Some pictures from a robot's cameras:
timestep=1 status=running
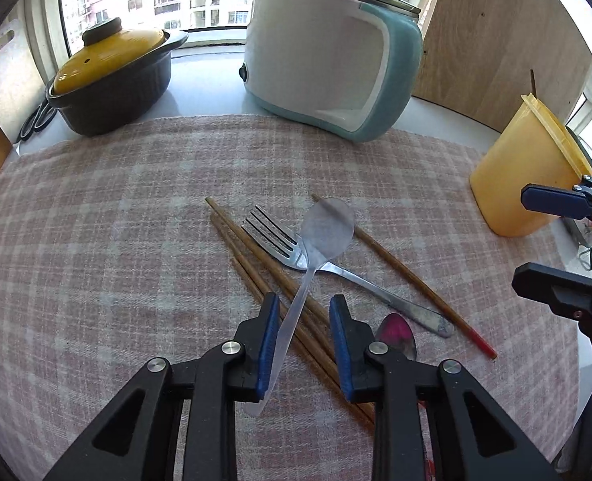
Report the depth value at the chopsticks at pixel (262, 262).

0.162 m.

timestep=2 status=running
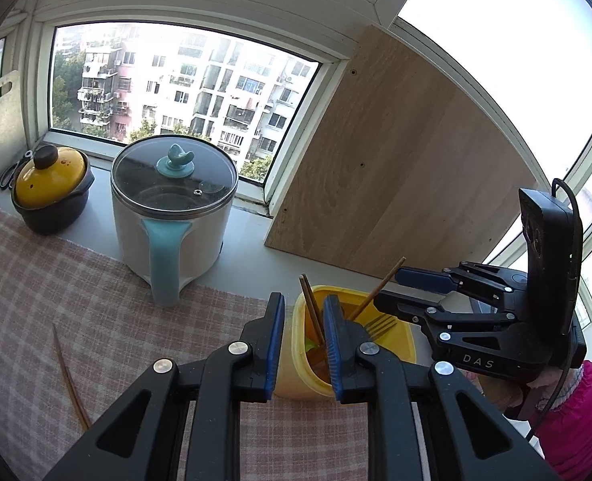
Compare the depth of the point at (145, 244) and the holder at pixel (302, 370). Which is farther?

The point at (145, 244).

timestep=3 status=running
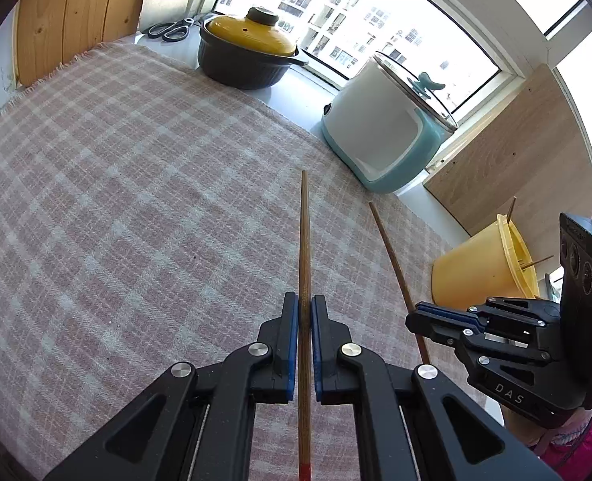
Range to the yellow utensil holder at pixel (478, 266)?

0.249 m.

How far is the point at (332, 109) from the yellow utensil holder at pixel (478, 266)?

0.297 m.

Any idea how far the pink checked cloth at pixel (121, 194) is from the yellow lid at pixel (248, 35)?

0.258 m.

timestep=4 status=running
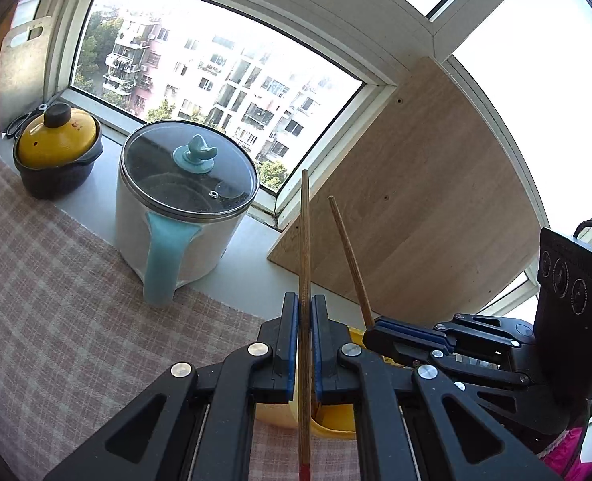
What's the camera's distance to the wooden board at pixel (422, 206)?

0.355 m.

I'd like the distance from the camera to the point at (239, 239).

0.423 m.

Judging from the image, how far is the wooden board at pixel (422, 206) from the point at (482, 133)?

0.161 m.

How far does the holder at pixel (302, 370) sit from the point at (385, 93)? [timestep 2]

0.361 m.

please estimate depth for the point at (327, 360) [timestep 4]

0.075 m.

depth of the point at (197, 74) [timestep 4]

0.347 m.

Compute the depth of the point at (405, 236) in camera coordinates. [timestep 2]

0.458 m.

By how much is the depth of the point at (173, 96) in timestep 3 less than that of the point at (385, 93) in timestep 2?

0.042 m.

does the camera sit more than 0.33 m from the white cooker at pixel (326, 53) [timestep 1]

No.

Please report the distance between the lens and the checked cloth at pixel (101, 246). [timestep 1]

0.147 m.

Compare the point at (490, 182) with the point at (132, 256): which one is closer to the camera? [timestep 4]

The point at (132, 256).

